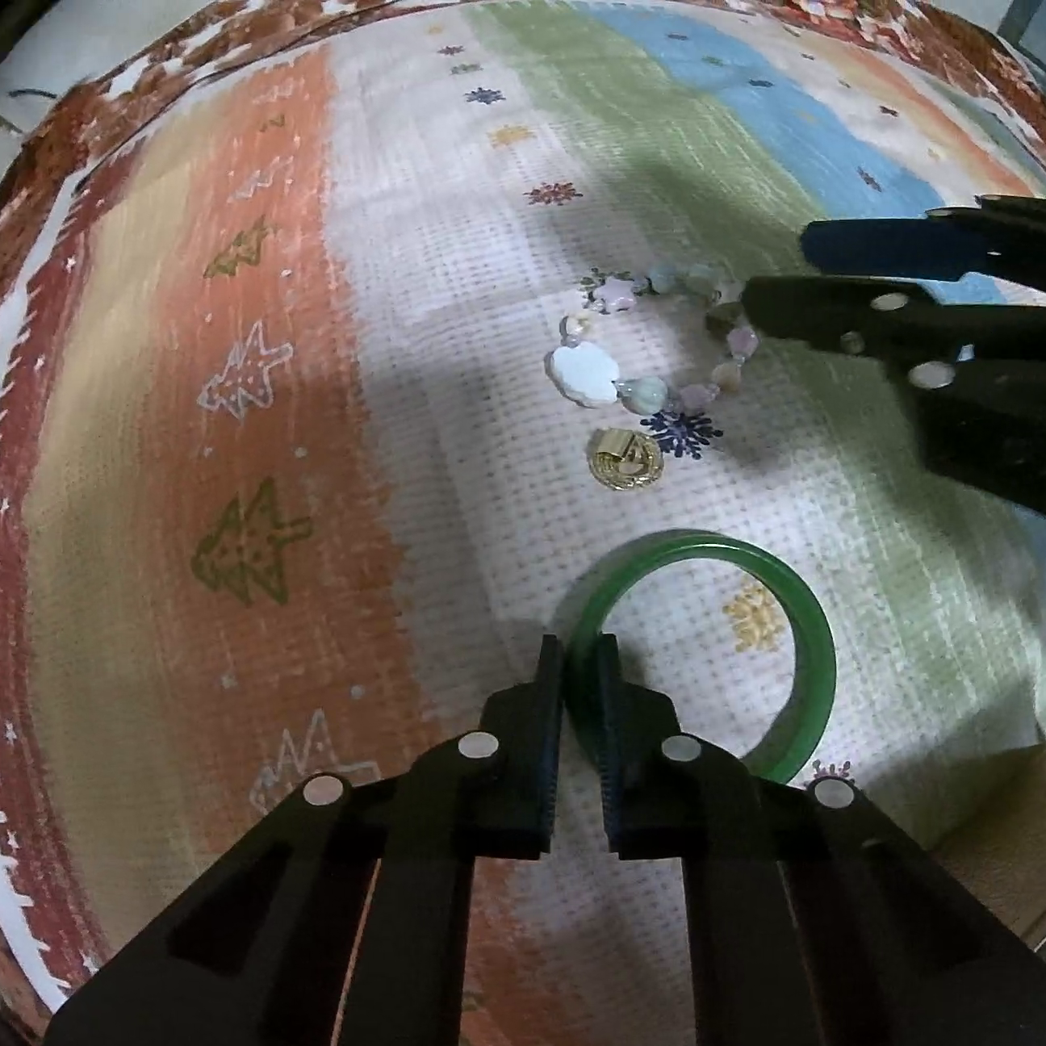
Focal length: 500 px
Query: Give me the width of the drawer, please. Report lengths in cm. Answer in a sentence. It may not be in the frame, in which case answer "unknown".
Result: unknown
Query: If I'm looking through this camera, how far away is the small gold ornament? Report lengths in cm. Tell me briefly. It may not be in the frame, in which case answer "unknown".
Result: Depth: 13.8 cm.
